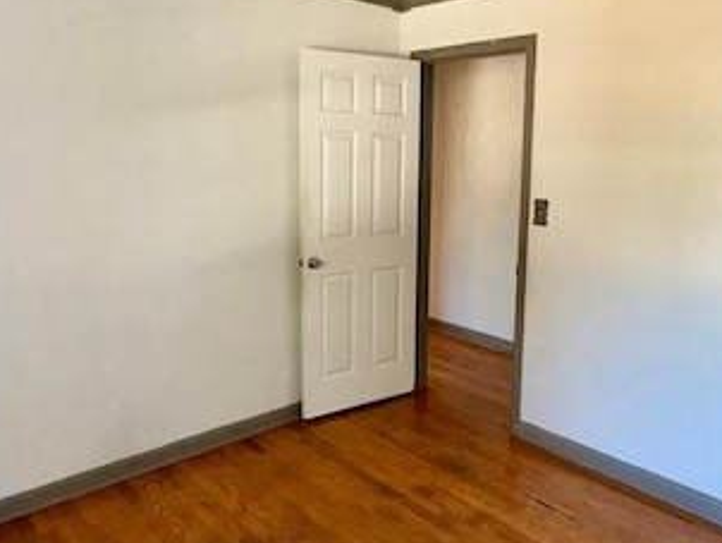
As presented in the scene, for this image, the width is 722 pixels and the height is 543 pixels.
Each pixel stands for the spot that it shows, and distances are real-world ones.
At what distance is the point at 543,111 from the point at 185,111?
1692mm

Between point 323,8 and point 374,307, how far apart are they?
1662 mm

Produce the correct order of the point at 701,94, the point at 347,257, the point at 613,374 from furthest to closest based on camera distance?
the point at 347,257 → the point at 613,374 → the point at 701,94

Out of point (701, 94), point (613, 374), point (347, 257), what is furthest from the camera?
point (347, 257)

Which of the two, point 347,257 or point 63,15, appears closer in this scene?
point 63,15

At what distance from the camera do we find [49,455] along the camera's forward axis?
2.73 meters

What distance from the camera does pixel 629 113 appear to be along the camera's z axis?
259 cm

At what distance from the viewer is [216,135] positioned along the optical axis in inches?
117

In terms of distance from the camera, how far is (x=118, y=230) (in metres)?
2.75

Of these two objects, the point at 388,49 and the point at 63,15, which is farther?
the point at 388,49

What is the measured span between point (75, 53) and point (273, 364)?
1742mm

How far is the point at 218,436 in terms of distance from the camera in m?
3.22

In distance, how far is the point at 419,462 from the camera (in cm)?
303

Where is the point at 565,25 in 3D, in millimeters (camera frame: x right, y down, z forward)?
(973, -1163, 2772)

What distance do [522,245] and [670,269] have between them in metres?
0.76

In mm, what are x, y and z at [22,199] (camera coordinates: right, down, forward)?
(-1291, -288, 2506)

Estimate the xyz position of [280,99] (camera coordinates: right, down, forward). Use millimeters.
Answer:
(-389, -886, 3151)

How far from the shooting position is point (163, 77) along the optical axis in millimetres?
2769

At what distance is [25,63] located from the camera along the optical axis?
2.44m

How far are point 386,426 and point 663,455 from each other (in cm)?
141

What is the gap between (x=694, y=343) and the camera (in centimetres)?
250

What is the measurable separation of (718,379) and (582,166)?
3.57 ft
